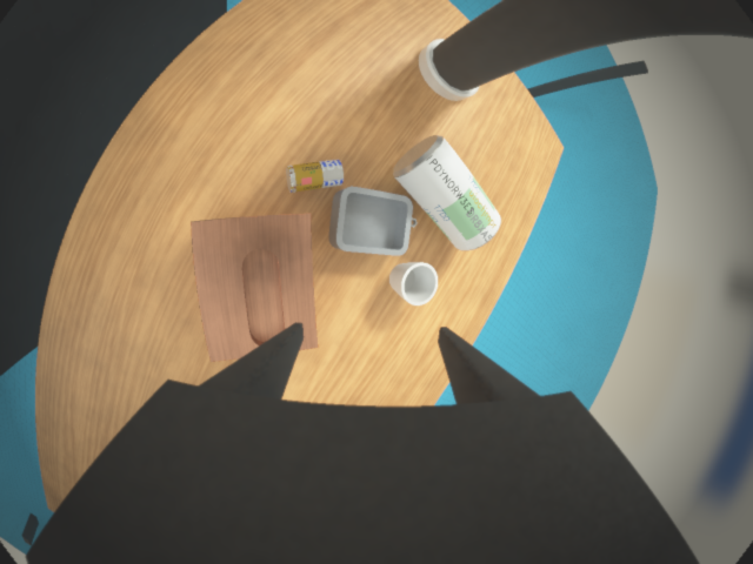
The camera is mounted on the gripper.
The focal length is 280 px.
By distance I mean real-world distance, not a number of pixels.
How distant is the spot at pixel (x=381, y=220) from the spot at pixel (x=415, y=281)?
approx. 8.2 centimetres
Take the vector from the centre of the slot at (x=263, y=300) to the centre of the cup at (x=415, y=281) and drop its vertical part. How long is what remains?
approx. 15.6 centimetres
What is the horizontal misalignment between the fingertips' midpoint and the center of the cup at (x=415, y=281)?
approx. 11.2 centimetres
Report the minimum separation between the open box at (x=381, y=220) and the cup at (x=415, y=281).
approx. 1.3 centimetres
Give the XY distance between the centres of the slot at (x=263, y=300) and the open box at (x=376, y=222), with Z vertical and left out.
approx. 12.5 centimetres
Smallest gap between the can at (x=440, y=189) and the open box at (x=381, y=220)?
approx. 0.6 centimetres
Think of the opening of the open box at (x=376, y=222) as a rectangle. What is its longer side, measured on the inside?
approx. 6.6 centimetres
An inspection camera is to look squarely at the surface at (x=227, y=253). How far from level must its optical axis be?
approx. 90 deg
